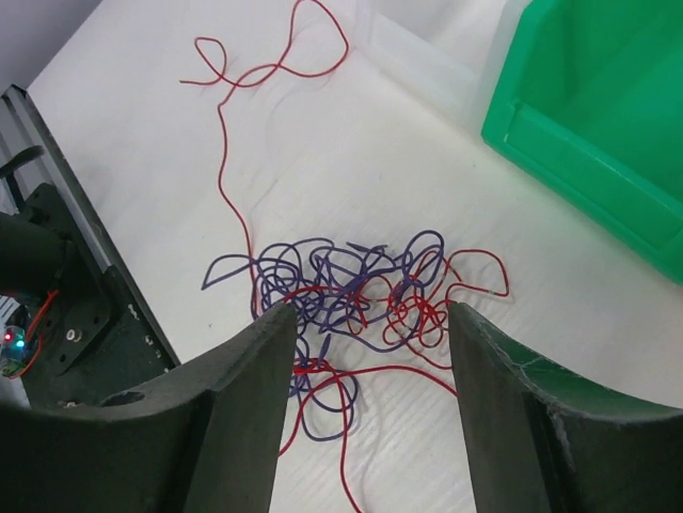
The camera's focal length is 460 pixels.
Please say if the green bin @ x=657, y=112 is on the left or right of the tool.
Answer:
right
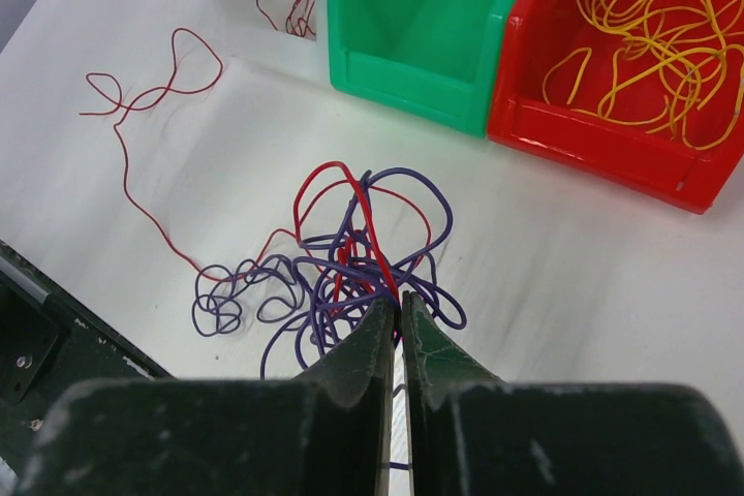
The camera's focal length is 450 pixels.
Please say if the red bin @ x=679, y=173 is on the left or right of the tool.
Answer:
right
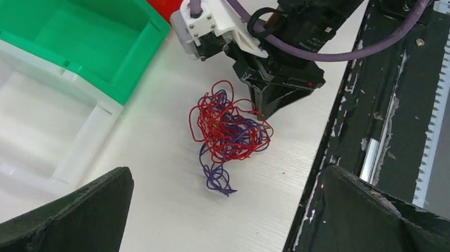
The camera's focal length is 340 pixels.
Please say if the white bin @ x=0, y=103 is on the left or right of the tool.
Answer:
left
